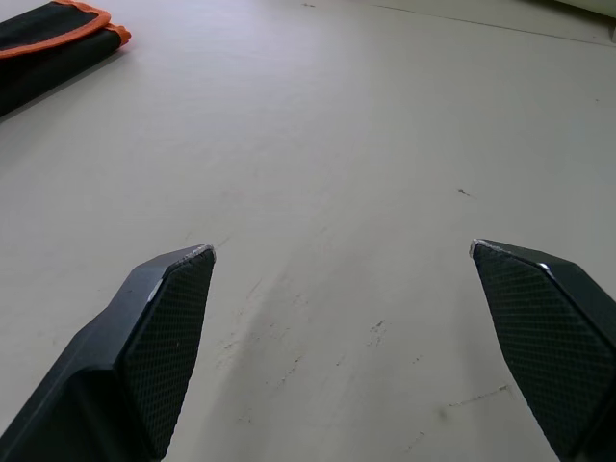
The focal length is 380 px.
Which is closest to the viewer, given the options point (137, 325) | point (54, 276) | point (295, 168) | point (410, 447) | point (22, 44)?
point (137, 325)

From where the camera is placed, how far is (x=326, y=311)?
0.13 metres

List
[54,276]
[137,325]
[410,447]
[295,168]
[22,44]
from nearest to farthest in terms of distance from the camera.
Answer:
[137,325]
[410,447]
[54,276]
[295,168]
[22,44]

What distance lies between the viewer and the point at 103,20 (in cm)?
23.5

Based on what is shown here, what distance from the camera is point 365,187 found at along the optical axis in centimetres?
15.9

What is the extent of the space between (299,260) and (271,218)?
22mm

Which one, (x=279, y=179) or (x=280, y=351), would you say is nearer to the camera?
(x=280, y=351)

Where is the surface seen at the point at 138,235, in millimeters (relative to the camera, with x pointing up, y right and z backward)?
(-3, -66, -148)

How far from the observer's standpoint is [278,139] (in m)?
0.18

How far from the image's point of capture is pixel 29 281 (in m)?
0.14

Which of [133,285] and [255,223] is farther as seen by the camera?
[255,223]

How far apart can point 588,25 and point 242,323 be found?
29.3cm

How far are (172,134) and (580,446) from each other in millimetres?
185

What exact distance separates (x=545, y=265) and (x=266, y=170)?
0.12 metres

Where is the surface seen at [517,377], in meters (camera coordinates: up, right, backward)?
(-0.033, 0.047, -0.084)

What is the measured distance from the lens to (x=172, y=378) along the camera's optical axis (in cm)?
7.1

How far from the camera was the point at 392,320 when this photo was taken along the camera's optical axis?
0.12m

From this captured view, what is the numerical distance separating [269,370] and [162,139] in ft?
0.41

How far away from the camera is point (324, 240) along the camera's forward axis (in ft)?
0.47

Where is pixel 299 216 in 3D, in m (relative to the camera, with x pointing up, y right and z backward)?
(0.005, -0.003, -0.152)

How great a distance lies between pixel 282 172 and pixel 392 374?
9.4 centimetres

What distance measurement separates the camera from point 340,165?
0.17 meters

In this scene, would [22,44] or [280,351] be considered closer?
[280,351]
